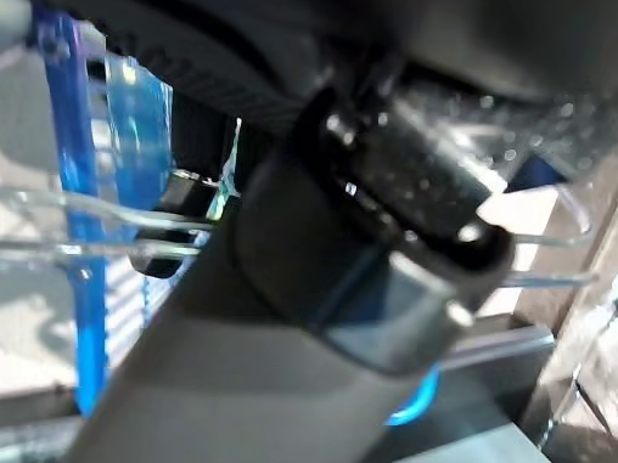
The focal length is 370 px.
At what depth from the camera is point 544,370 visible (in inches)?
32.81

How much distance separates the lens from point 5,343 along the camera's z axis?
584 mm

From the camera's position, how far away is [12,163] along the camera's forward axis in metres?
0.507

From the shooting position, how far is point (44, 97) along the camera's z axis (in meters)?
0.492

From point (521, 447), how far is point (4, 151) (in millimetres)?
1181

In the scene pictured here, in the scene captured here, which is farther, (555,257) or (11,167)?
(555,257)

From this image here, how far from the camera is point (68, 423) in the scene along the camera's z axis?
53.6cm

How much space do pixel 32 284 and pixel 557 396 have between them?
1.198m

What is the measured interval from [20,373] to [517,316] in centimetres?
105.0

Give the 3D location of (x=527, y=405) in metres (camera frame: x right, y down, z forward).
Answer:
(0.573, 0.457, 0.881)

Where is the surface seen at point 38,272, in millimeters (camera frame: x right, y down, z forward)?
(-387, 62, 560)

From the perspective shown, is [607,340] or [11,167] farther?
[607,340]

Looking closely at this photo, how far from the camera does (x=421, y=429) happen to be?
0.771 metres

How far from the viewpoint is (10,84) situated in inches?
18.85

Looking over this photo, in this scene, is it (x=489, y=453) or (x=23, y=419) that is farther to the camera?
(x=489, y=453)

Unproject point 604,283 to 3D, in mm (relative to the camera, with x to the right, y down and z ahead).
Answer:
(660, 116, 761)

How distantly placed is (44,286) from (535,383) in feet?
3.413

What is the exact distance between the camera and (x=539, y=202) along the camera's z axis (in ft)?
2.623

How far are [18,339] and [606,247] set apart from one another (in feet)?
3.540

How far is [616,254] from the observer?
73.3 cm

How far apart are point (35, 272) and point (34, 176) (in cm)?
14.1
